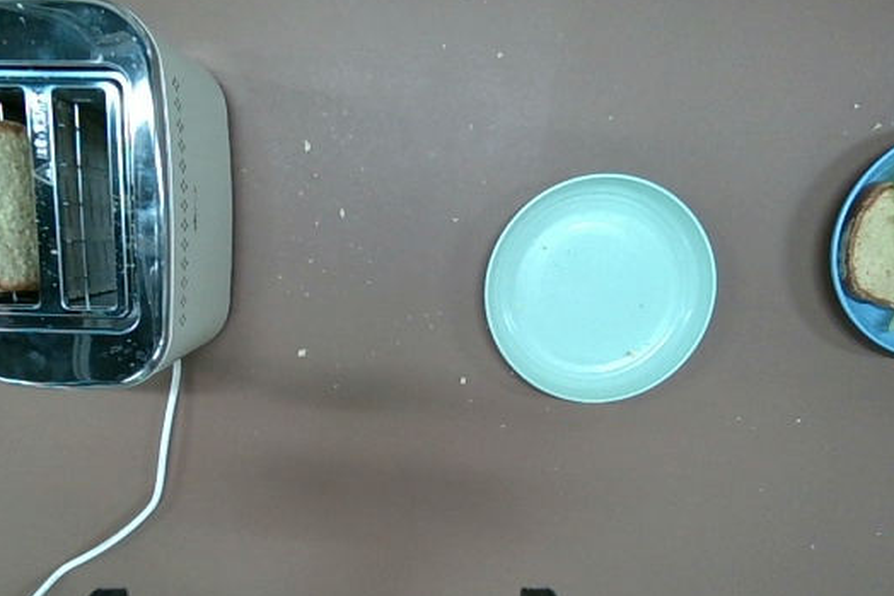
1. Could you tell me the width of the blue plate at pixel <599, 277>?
About 198 millimeters across.
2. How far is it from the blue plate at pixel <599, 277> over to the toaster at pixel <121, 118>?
The distance is about 408 millimeters.
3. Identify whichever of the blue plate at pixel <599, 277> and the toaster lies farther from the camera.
It's the blue plate.
